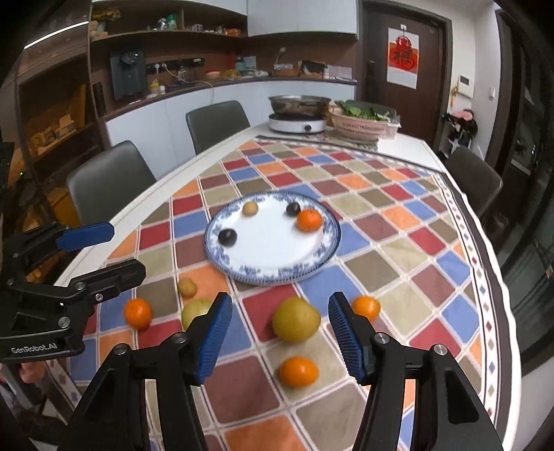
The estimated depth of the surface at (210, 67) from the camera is 1.455m.
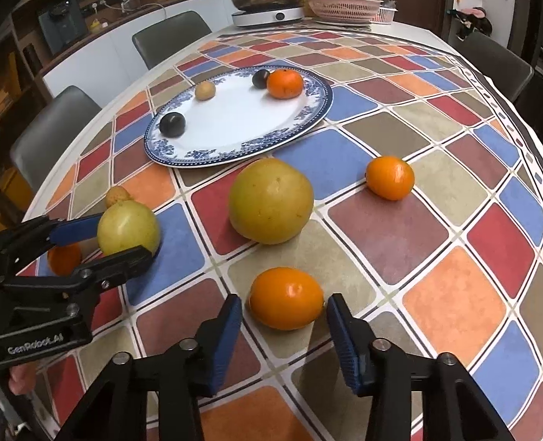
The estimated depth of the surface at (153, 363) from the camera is 0.066m.
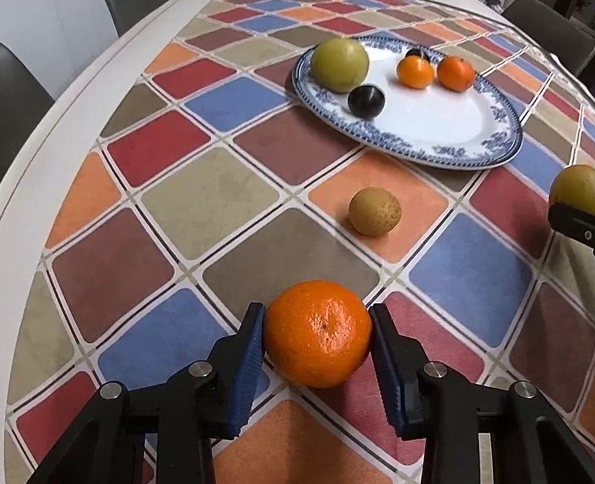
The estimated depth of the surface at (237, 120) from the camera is 0.224m.
